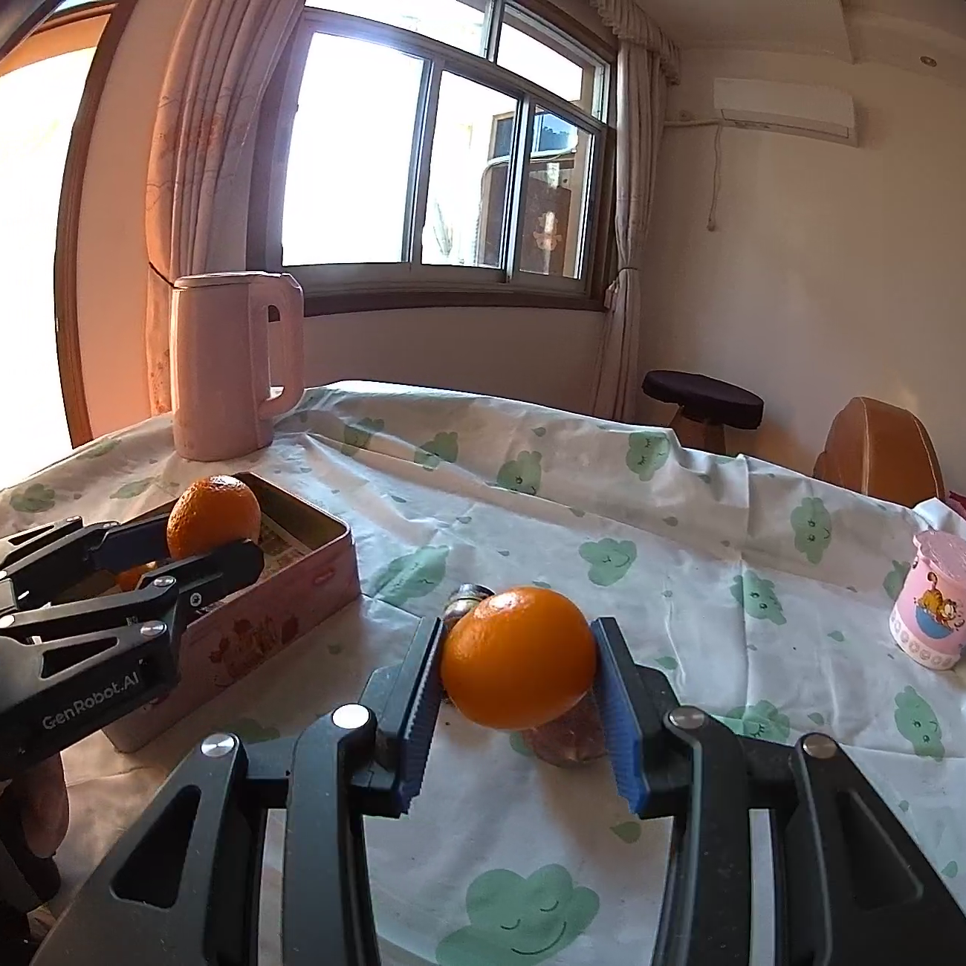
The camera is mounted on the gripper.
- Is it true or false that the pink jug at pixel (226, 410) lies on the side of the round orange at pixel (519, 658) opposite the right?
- true
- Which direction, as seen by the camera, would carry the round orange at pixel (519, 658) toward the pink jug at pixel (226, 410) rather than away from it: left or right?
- left
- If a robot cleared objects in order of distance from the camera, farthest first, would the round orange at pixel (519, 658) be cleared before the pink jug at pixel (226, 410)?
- no
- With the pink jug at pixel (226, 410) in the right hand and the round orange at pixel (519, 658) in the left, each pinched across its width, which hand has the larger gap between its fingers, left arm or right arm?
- right arm
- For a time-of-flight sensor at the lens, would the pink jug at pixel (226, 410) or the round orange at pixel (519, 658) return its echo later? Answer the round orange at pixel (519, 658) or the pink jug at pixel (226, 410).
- the pink jug
